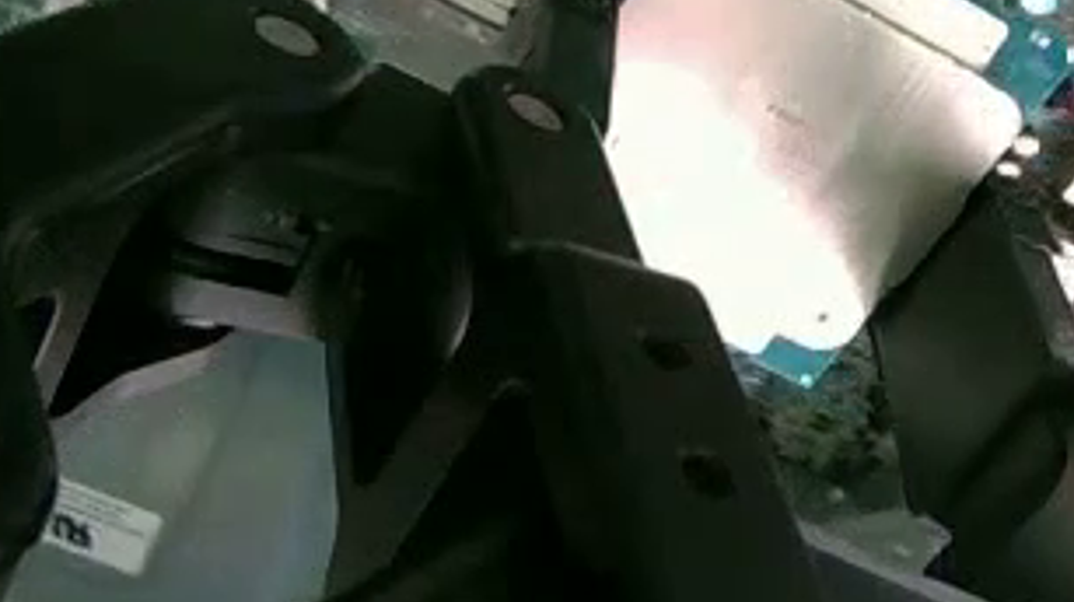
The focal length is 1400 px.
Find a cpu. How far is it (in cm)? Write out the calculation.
Pixel: (788, 131)
Edge pixels: (616, 20), (954, 223)
Apparent size = √((954 - 616)² + (223 - 20)²) = 394 px
Real size ≈ 4.2 cm
Distance = focal length × real size / apparent size = 1400 × 4.2 / 394 = 14.9 cm
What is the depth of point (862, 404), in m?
0.396
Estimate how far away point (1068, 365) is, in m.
0.126
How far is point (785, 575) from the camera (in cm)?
7.4
